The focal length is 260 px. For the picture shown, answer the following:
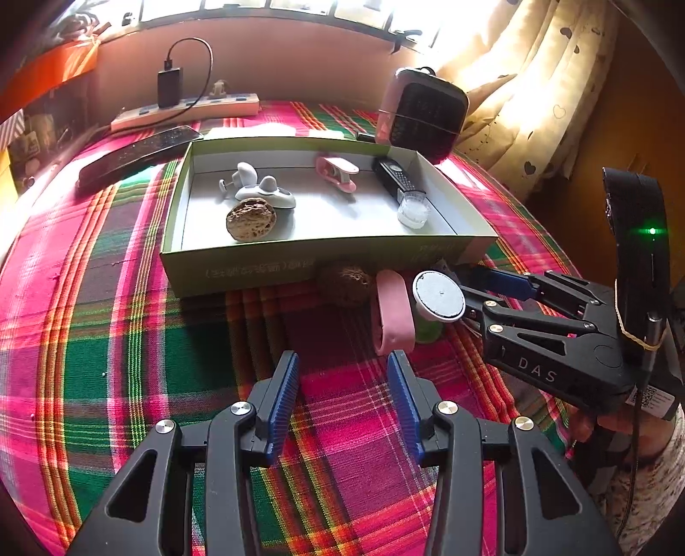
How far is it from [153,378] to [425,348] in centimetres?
15.4

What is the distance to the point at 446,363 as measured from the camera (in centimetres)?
15.0

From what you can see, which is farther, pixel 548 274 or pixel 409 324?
pixel 548 274

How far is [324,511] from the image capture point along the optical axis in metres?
0.087

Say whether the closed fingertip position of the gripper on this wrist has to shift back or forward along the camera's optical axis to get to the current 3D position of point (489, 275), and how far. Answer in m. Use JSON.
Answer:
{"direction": "forward", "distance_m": 0.054}

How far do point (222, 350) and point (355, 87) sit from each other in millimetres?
629

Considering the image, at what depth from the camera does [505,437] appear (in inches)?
2.47

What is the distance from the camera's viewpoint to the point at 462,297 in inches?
5.63

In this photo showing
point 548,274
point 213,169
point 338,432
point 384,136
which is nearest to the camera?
point 338,432

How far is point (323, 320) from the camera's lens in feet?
0.487

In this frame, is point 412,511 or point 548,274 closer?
point 412,511

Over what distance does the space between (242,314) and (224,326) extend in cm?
1.2

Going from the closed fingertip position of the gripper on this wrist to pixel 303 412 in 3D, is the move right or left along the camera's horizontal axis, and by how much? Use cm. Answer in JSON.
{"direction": "left", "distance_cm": 1.8}

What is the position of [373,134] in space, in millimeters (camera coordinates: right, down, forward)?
(52, -263, 387)

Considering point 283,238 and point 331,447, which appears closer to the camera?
point 331,447

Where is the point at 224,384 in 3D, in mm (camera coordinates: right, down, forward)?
(-57, 45, 113)

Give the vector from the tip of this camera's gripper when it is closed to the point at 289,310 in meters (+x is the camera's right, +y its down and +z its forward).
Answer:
(-0.030, -0.024, 0.016)

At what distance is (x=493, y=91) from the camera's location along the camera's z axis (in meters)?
0.418

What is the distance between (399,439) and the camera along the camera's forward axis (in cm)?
11.6

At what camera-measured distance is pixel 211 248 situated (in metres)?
0.111

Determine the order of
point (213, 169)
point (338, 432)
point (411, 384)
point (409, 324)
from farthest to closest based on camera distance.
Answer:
point (213, 169) > point (409, 324) > point (338, 432) > point (411, 384)

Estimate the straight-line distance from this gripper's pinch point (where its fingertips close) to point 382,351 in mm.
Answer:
22

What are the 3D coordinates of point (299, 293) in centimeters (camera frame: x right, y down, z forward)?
(-2.6, 0.1, 15.4)

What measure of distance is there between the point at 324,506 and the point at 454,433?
72 mm

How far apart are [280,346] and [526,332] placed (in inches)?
4.89

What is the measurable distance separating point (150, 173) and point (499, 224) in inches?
16.42

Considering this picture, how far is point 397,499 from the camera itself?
3.76 inches
